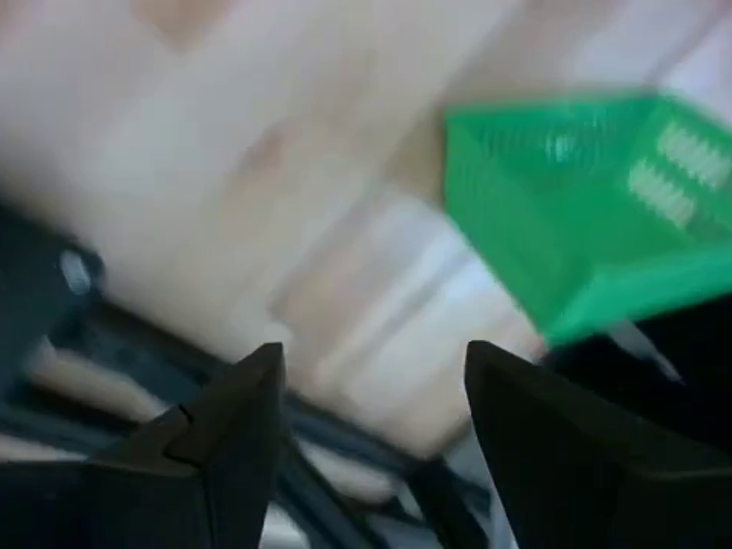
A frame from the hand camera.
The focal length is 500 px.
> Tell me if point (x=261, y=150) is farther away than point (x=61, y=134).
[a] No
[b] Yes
b
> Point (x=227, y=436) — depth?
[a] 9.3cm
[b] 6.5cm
b
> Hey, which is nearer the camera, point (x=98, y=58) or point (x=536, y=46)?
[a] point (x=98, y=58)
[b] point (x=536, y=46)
a
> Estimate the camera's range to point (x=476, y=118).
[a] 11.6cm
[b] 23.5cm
b
